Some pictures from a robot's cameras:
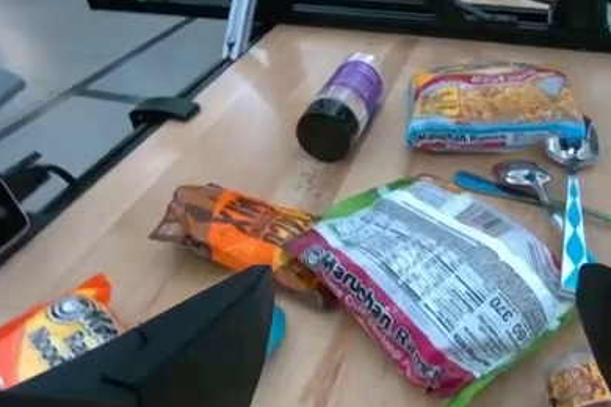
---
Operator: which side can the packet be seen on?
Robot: right
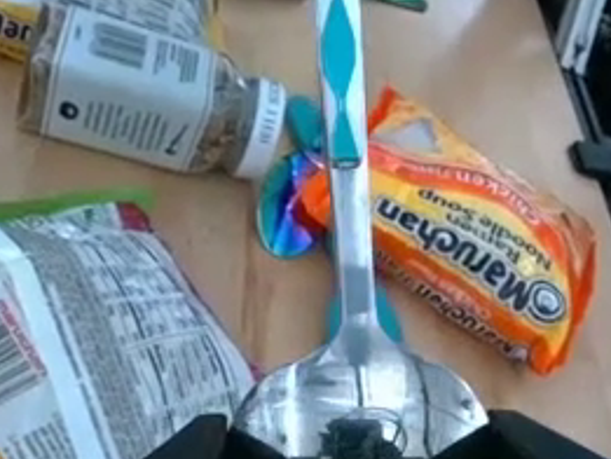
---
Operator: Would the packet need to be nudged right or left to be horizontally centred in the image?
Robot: right
